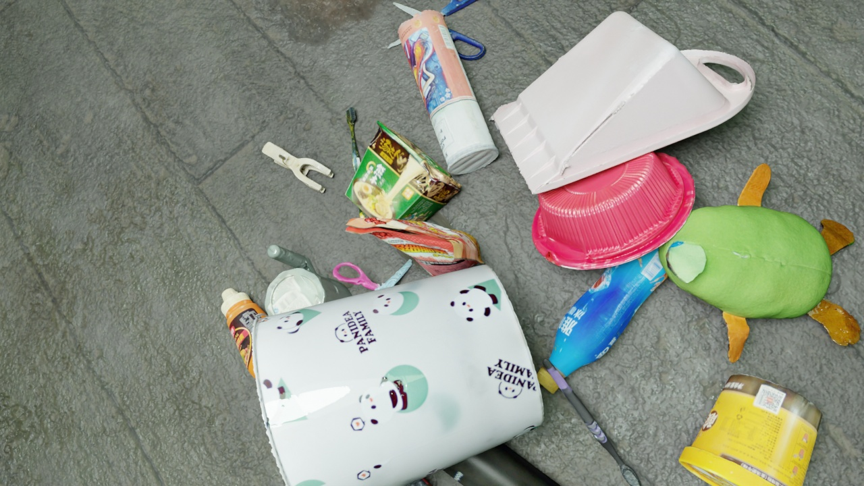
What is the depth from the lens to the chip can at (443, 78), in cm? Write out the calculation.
Opposite edges: (397, 3), (470, 172)
Physical size across the view ~ 24.9 cm
Size in pixels = sqrt((470 - 397)**2 + (172 - 3)**2) = 184 px
Focal length ~ 620 px
Distance = focal length * physical size / size in pixels = 620 * 24.9 / 184 = 83.9 cm
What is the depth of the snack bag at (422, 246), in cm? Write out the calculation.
Opposite edges: (346, 226), (483, 263)
Physical size across the view ~ 16.6 cm
Size in pixels = sqrt((483 - 346)**2 + (263 - 226)**2) = 142 px
Distance = focal length * physical size / size in pixels = 620 * 16.6 / 142 = 72.5 cm
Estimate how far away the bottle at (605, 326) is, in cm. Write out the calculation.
Opposite edges: (657, 249), (545, 388)
Physical size across the view ~ 21.2 cm
Size in pixels = sqrt((657 - 545)**2 + (388 - 249)**2) = 179 px
Distance = focal length * physical size / size in pixels = 620 * 21.2 / 179 = 73.4 cm
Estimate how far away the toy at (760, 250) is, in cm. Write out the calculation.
Opposite edges: (745, 185), (859, 340)
Physical size across the view ~ 21.4 cm
Size in pixels = sqrt((859 - 745)**2 + (340 - 185)**2) = 192 px
Distance = focal length * physical size / size in pixels = 620 * 21.4 / 192 = 69.1 cm
